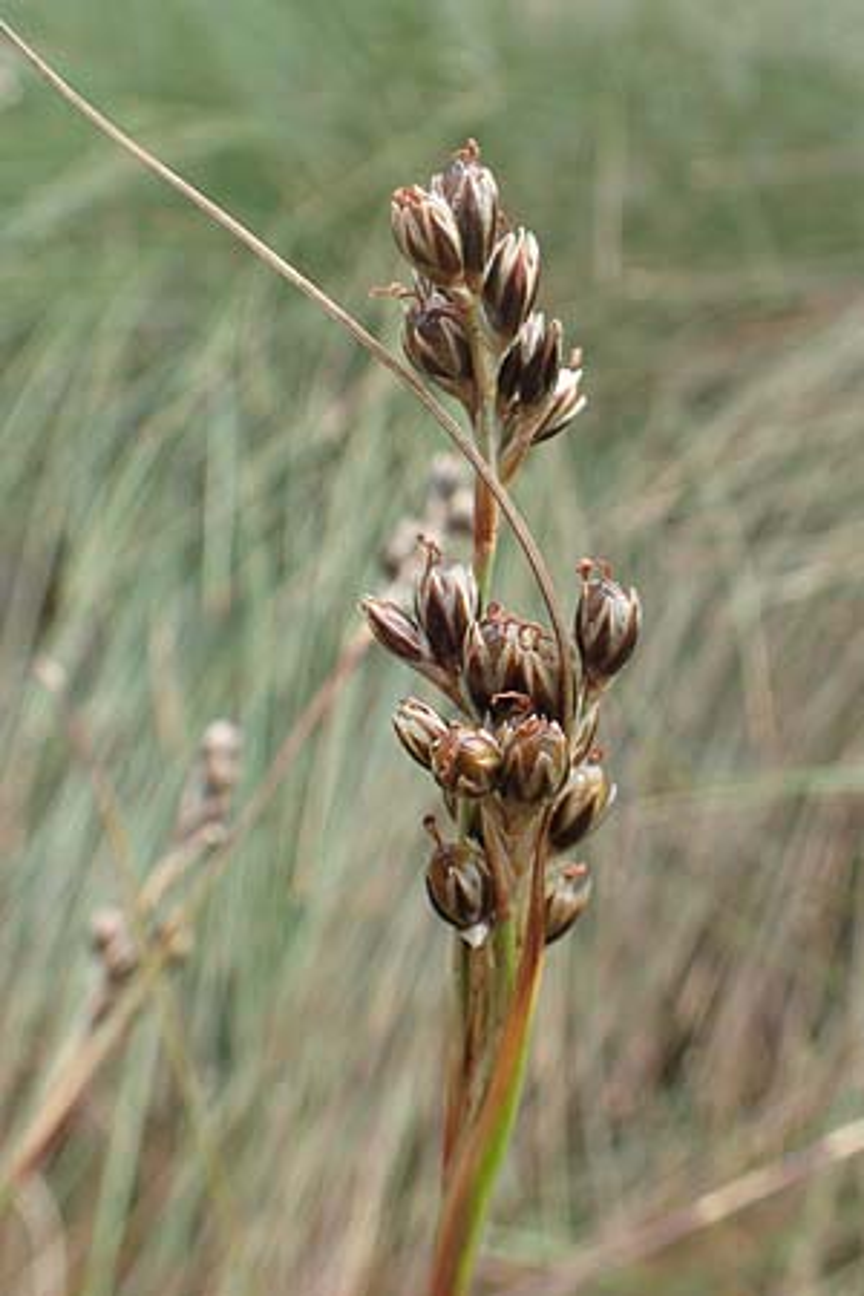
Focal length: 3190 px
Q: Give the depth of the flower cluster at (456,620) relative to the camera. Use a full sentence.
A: In camera coordinates, the flower cluster at (456,620) has a depth of 10.0 cm.
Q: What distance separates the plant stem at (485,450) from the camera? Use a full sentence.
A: The estimated depth of the plant stem at (485,450) from the camera is 10.2 cm.
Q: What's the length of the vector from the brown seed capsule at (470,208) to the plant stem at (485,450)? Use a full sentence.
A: The 3D distance between the brown seed capsule at (470,208) and the plant stem at (485,450) comes to 0.8 cm.
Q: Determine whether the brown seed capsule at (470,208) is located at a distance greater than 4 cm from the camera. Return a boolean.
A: true
